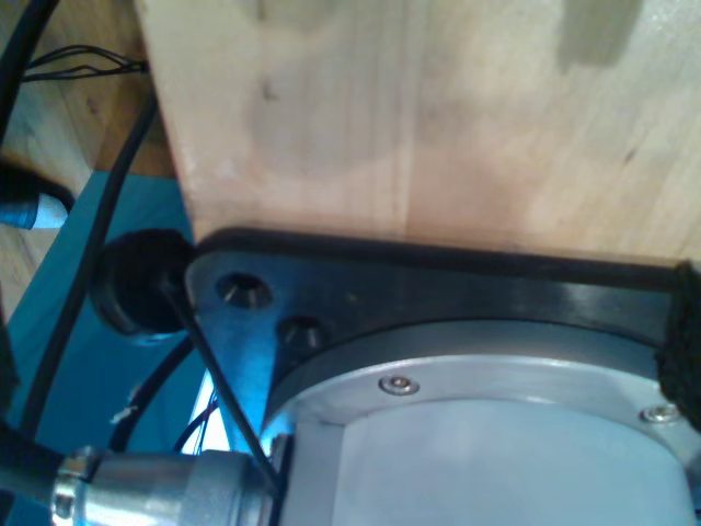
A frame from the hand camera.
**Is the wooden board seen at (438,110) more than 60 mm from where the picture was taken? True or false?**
true

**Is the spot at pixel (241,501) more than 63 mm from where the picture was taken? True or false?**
true

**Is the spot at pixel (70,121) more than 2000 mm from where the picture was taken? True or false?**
false

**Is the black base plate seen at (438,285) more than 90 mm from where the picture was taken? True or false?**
true

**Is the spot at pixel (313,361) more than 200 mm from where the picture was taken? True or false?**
false

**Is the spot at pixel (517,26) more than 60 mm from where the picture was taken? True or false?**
true

